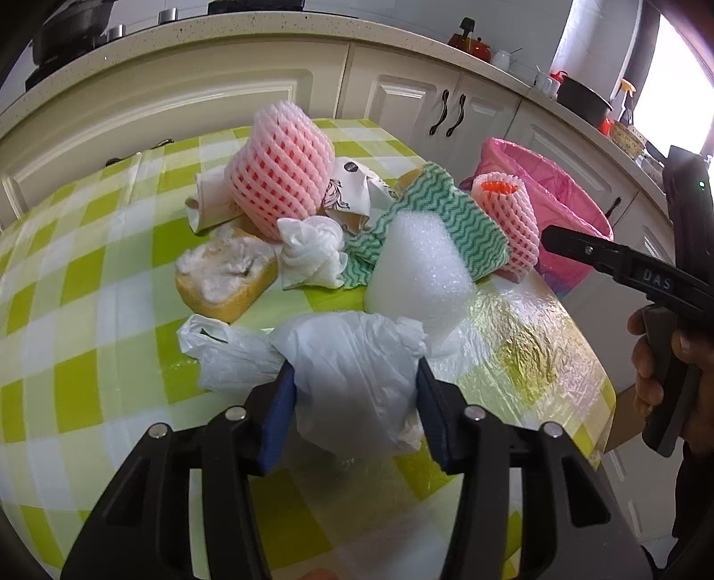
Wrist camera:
Operator: Now find how far the surface at (246, 122) is from the surface at (515, 465).
Robot: Around 52.3 cm, point to point.
Operator: Which is farther from the spot the photo was taken from, the surface at (246, 122) or the surface at (418, 221)?
Robot: That would be the surface at (246, 122).
Operator: Range to the surface at (431, 329)?
Robot: I'd say 13.3 cm.
Operator: distance camera the surface at (405, 503)
Robot: Its depth is about 12.5 cm.
Operator: Need depth of the surface at (452, 423) from the camera.
Robot: Roughly 7.5 cm from the viewpoint.
Operator: In this picture, how far from the camera is the surface at (515, 465)?
Robot: That's 6.4 cm.
Operator: Estimate the distance that separates the surface at (431, 329) and the surface at (405, 503).
Robot: Approximately 10.6 cm.
